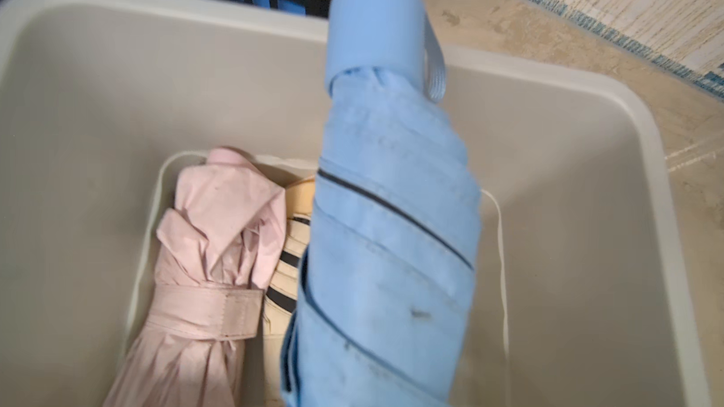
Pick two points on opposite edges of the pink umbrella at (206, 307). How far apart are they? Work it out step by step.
Real size ≈ 6.7 cm
Edge pixels: (154, 291), (257, 324)
Size in the image = √((257 − 154)² + (324 − 291)²) = 108 px
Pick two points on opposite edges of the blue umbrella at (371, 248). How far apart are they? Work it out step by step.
Real size ≈ 3.8 cm
Edge pixels: (311, 240), (473, 262)
Size in the image = √((473 − 311)² + (262 − 240)²) = 163 px
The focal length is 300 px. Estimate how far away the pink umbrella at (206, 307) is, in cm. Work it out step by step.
Depth = focal length × real size ÷ size in the image = 300 × 6.7 ÷ 108 = 18.6 cm
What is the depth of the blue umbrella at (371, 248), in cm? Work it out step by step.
Depth = focal length × real size ÷ size in the image = 300 × 3.8 ÷ 163 = 7.0 cm
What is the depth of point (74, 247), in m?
0.15
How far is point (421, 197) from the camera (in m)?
0.07
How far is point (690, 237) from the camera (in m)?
0.32
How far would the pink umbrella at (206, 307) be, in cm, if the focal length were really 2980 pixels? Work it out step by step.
Depth = focal length × real size ÷ size in the image = 2980 × 6.7 ÷ 108 = 184.9 cm
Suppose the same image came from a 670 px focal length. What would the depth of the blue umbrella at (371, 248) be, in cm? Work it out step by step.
Depth = focal length × real size ÷ size in the image = 670 × 3.8 ÷ 163 = 15.6 cm
